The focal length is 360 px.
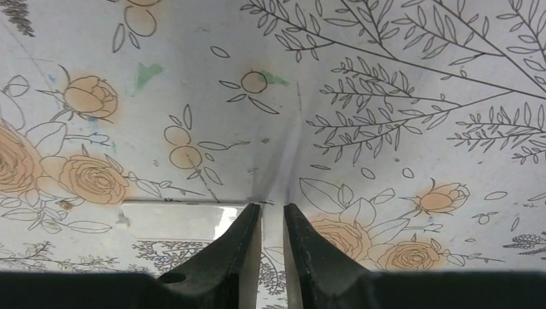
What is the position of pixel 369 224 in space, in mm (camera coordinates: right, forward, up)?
(42, 157, -31)

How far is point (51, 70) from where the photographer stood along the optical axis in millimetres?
120

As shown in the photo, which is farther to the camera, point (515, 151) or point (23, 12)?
point (515, 151)

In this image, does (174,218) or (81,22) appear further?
(174,218)

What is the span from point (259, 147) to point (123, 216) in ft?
0.243

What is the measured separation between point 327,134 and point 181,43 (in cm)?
5.8

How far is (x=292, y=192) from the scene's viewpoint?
0.148 meters

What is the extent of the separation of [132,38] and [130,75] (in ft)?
0.042

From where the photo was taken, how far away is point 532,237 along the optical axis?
159mm

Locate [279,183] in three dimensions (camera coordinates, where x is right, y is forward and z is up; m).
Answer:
(0.003, 0.145, -0.012)

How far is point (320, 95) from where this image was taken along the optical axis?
0.122 metres

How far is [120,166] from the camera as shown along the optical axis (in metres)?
0.144

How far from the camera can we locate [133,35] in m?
0.113

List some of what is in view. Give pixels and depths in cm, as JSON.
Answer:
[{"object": "short plain white strip", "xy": [167, 213], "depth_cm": 15.9}]

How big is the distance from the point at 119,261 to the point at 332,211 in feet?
0.367

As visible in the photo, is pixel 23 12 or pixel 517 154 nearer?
pixel 23 12

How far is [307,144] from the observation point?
0.439 feet

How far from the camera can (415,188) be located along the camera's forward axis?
144 millimetres
